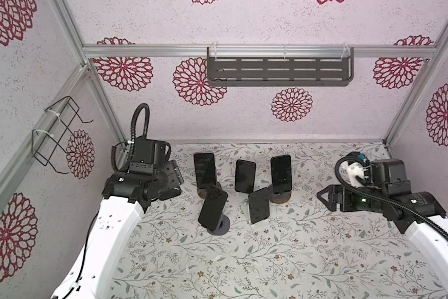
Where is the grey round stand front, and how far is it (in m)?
(223, 225), 0.984 m
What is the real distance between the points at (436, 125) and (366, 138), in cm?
31.5
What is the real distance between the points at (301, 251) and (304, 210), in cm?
15.9
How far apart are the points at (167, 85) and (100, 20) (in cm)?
28.5
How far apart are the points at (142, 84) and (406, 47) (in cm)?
94.7
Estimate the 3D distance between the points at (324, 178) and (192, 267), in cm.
60.0
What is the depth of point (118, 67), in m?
1.01
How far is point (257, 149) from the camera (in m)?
1.21
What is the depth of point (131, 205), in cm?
48.9
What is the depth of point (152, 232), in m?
0.96
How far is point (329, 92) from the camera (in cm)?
110.5
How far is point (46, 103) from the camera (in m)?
0.80
